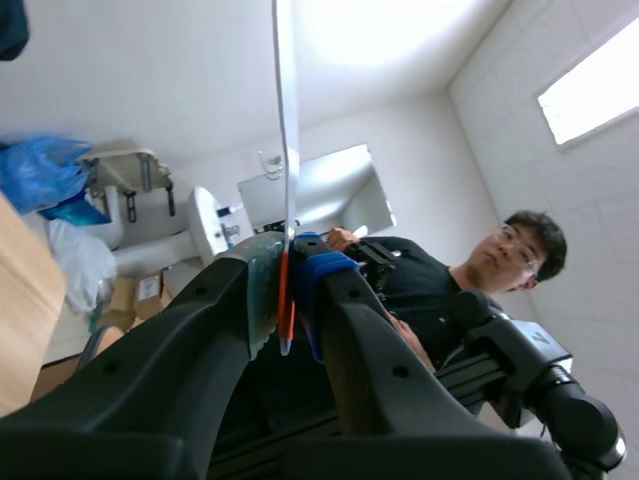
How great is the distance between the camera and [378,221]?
8.589 feet

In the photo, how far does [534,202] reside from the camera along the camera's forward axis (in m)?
2.031

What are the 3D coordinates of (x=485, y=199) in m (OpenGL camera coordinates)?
(1.000, 0.240, -2.436)

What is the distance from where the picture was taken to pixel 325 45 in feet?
5.465

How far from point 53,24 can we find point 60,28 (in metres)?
0.021

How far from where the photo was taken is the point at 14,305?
0.444m

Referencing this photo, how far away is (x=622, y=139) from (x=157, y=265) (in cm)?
227.0

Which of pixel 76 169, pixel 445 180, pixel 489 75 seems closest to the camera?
pixel 76 169

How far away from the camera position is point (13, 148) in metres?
1.548

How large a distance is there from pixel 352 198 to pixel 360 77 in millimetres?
1061

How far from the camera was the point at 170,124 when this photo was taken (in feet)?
6.233

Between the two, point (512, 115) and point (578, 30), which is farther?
point (512, 115)

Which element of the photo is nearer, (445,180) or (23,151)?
(23,151)

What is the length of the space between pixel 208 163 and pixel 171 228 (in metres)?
0.464

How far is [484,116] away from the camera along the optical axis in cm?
218.3

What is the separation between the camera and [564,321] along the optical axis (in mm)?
2126

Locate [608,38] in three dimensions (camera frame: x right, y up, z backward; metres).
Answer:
(0.988, 0.696, -1.346)
